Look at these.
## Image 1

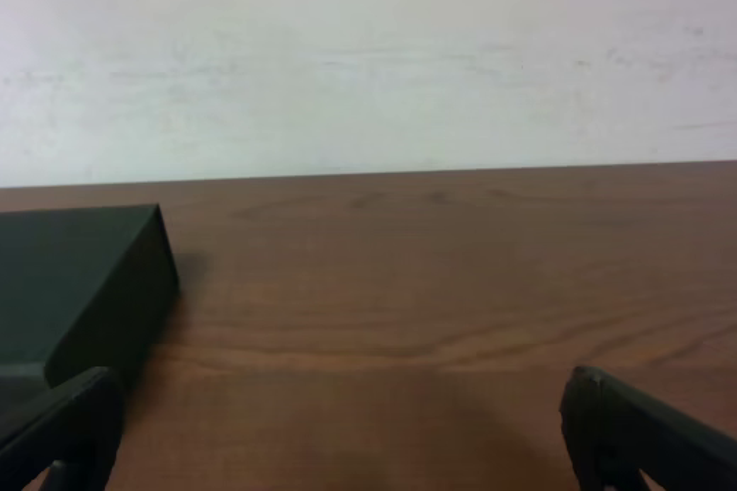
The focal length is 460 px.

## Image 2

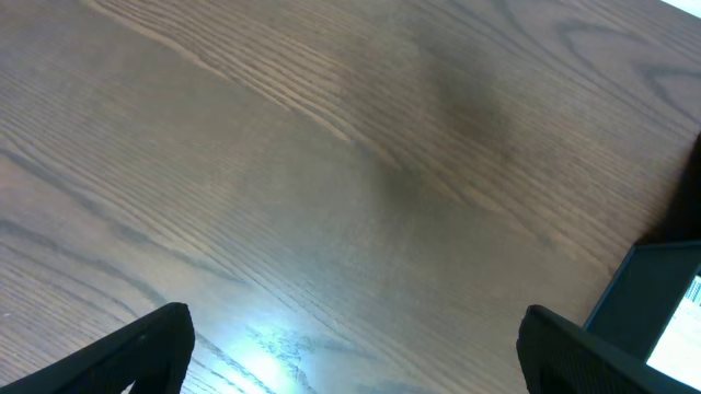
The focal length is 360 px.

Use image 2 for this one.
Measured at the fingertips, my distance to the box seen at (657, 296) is 345 millimetres.
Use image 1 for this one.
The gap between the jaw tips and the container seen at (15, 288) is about 285 millimetres.
